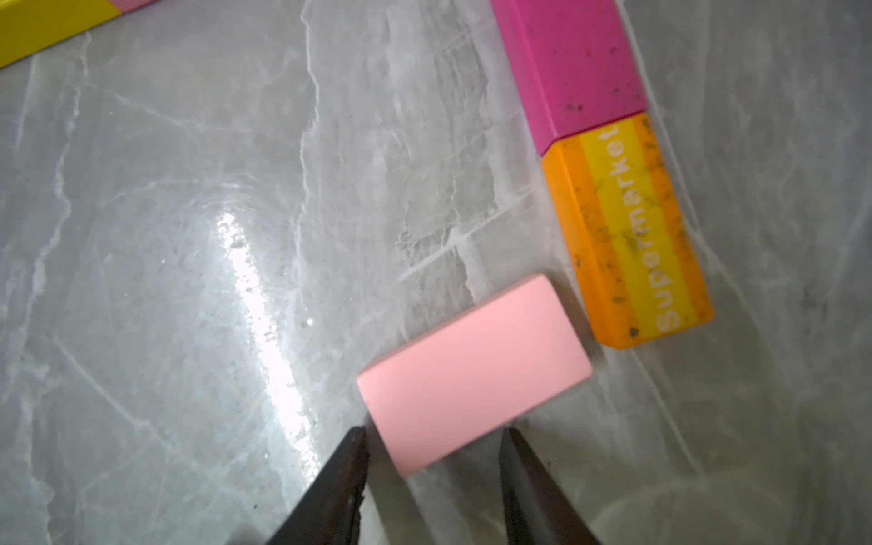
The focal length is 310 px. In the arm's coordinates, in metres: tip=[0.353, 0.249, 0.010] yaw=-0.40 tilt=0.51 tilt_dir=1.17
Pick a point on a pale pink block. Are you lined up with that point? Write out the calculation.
Pale pink block: at (501, 358)
Spot straight below the gripper: (434, 446)
Error right in the image ≈ 0.018 m
Error up in the image ≈ 0.028 m
Image right, in the arm's axes = (cos(yaw), sin(yaw)) = (cos(-0.40), sin(-0.40)) = (0.921, -0.389)
Image up, in the arm's axes = (-sin(yaw), cos(yaw)) = (0.389, 0.921)
Move = error right · image right + error up · image up = 0.018 · (0.921, -0.389) + 0.028 · (0.389, 0.921) = (0.027, 0.019) m
Goal = tip + move = (0.353, 0.249) + (0.027, 0.019) = (0.380, 0.268) m
Length of the move = √(0.027² + 0.019²) = 0.033 m
Lined up (within 0.02 m)? 0.033 ≥ 0.02, so no
